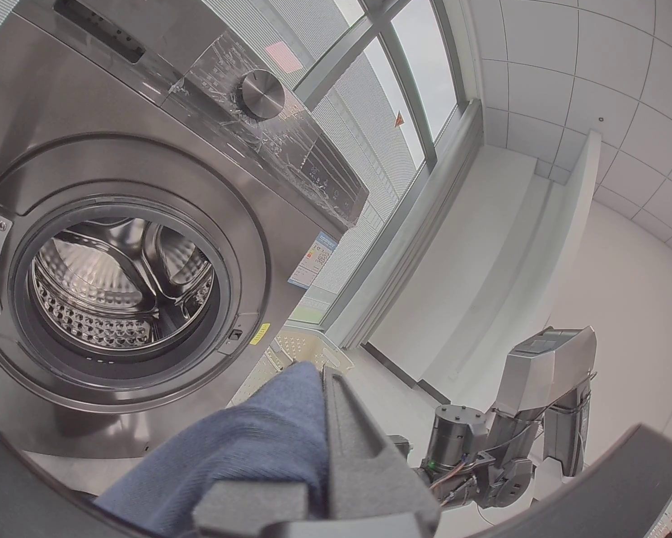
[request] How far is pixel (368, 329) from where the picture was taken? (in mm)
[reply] about 2354 millimeters
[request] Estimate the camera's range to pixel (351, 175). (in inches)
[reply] about 16 inches
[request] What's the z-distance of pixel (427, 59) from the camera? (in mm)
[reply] about 1378 millimeters
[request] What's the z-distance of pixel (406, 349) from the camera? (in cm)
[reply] about 241 centimeters
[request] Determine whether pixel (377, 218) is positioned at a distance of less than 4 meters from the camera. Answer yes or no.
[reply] yes
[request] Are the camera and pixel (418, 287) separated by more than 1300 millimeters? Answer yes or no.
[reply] yes
